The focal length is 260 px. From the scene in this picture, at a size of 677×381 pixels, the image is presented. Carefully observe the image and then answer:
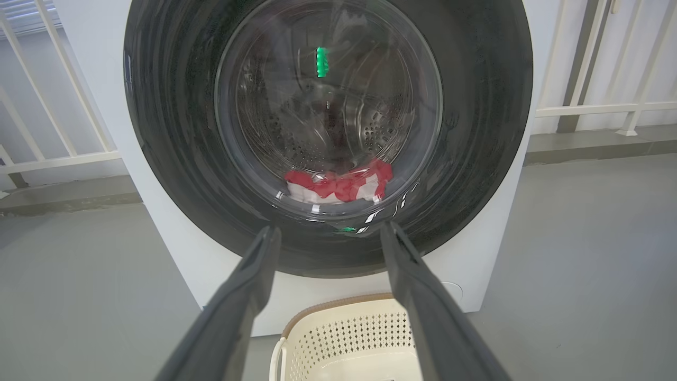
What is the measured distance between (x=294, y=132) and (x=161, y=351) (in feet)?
1.782

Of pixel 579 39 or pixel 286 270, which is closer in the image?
pixel 286 270

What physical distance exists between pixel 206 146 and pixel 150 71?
10.0 centimetres

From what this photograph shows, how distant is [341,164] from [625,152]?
141.0 centimetres

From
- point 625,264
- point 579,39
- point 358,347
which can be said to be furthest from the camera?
point 579,39

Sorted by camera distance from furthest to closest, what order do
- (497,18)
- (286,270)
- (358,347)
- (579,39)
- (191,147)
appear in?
(579,39)
(358,347)
(286,270)
(191,147)
(497,18)

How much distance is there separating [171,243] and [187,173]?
0.485ft

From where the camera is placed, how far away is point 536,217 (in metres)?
0.787

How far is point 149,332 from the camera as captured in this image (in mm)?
567

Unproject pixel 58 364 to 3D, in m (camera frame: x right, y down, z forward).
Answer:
(-0.596, 0.382, 0.508)

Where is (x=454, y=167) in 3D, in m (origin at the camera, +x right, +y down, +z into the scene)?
(0.149, -0.023, 0.329)

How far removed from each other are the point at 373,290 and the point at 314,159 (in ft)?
0.858

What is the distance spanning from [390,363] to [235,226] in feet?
1.235

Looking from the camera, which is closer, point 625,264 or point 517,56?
point 517,56

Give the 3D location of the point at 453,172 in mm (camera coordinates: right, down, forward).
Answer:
(148, -17, 332)

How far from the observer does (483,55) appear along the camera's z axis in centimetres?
27.2

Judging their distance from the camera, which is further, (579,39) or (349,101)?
(579,39)

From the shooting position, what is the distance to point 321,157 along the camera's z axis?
41.3 cm

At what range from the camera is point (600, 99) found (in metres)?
1.155

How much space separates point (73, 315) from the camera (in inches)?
24.24

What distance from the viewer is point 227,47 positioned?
0.957 feet

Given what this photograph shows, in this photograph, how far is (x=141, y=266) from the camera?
754 mm

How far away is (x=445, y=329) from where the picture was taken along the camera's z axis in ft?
0.209
